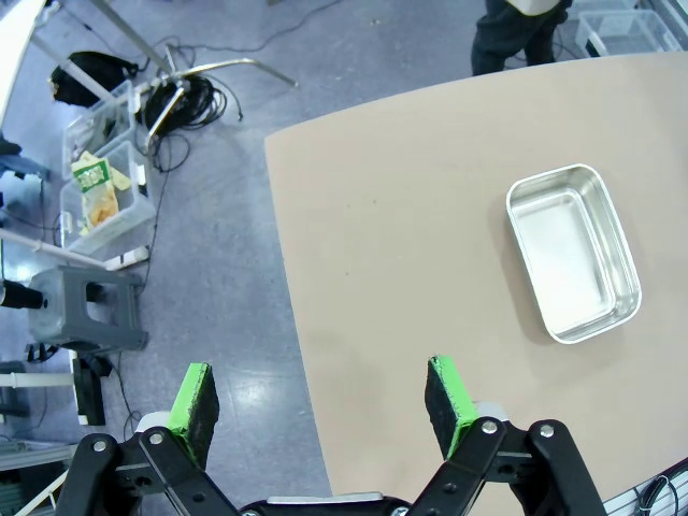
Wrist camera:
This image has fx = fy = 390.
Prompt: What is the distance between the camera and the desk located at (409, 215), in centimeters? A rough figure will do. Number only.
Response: 46

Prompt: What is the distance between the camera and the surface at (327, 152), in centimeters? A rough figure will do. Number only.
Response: 50

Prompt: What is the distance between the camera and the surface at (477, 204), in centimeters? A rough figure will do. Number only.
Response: 45

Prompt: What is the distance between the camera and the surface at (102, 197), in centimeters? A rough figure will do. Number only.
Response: 156

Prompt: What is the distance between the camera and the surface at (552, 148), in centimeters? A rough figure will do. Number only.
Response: 44

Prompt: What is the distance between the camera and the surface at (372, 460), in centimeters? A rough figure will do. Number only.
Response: 42

